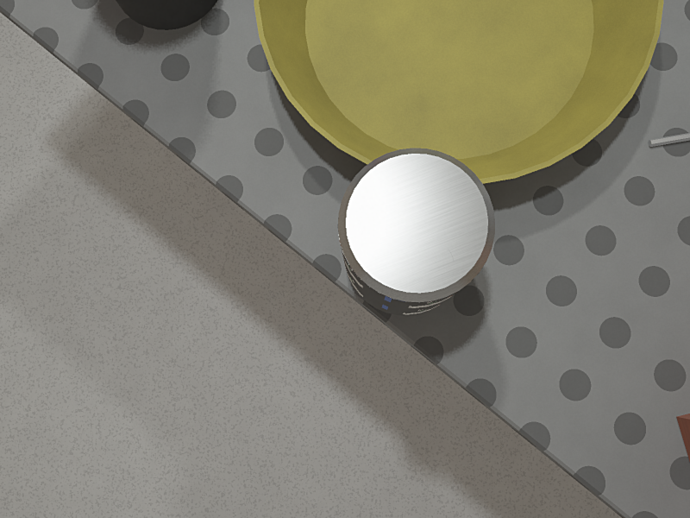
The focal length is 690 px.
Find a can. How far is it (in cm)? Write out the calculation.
Pixel: (414, 230)
Edges: (345, 263), (486, 192)
Size in pixels = sqrt((486 - 345)**2 + (263 - 192)**2) = 158 px
True size ~ 7.4 cm
Distance from the camera = focal length * true size / size in pixels = 690 * 7.4 / 158 = 32.3 cm
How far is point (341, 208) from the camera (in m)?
0.328
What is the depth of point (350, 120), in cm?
44.1
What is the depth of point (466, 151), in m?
0.436
